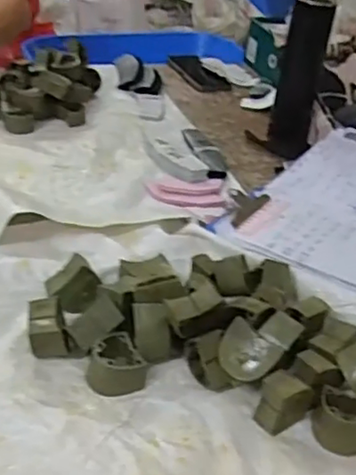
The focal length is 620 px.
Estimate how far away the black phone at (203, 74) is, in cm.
121.3
